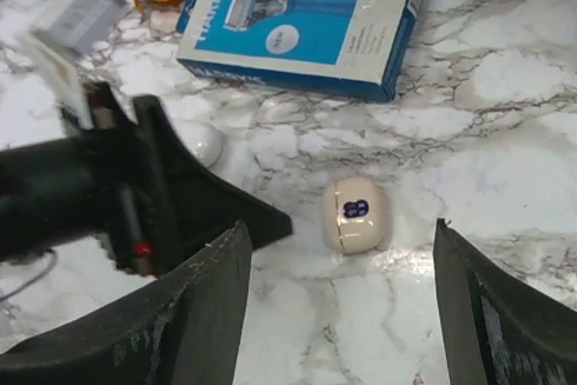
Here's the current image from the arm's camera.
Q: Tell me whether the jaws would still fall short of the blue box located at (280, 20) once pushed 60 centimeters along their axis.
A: No
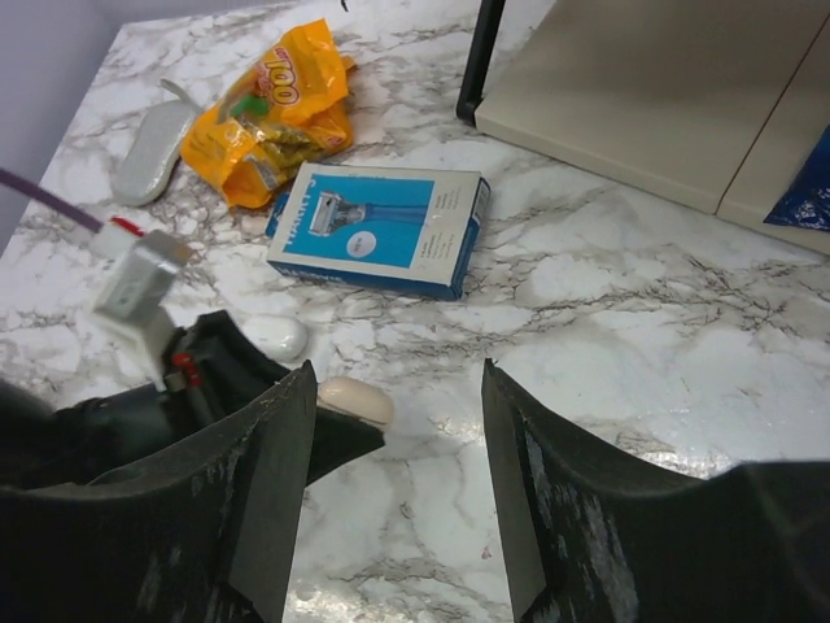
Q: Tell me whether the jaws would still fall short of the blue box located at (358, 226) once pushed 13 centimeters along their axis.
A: Yes
